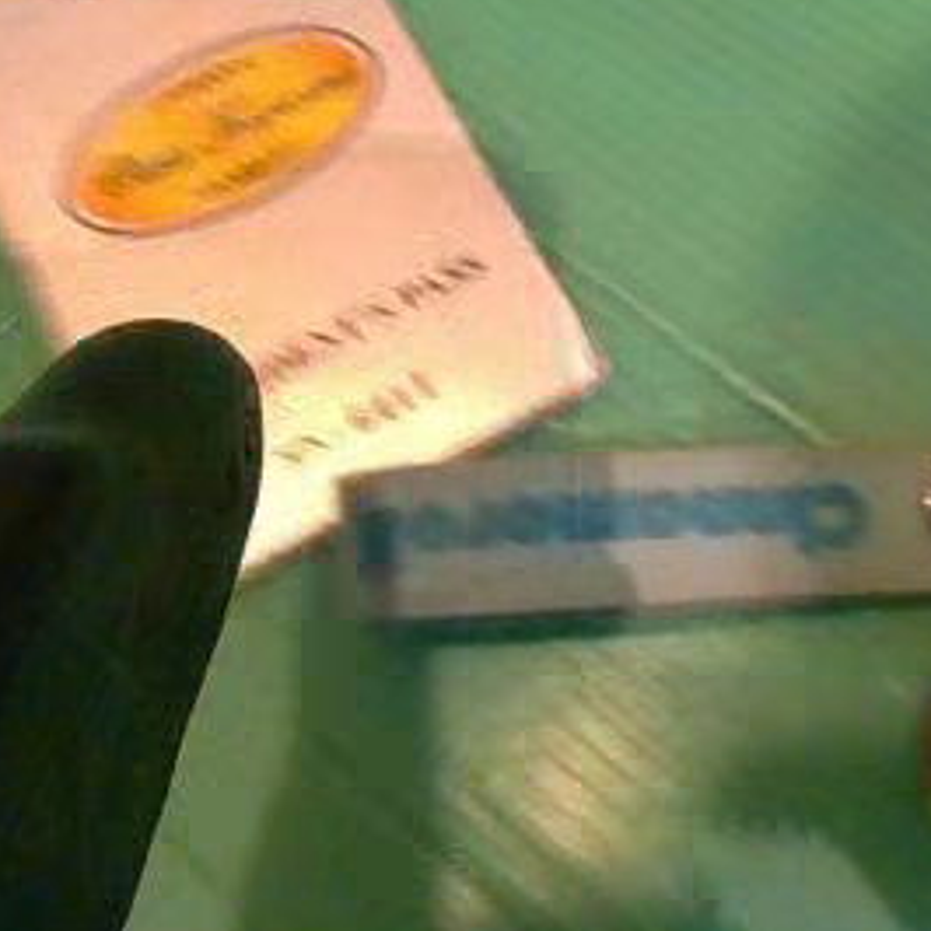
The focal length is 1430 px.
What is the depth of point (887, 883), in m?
0.14
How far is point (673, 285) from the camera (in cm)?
16.0
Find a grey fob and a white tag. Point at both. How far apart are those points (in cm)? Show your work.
Grey fob: at (631, 512), depth ≈ 14.3 cm
White tag: at (253, 162), depth ≈ 16.7 cm
Offset across the image ≈ 5.7 cm
Depth offset = 16.7 − 14.3 = 2.4 cm
Total distance = √(offset across the image² + depth offset²) = √(5.7² + 2.4²) = 6.2 cm
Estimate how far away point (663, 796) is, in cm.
14.0
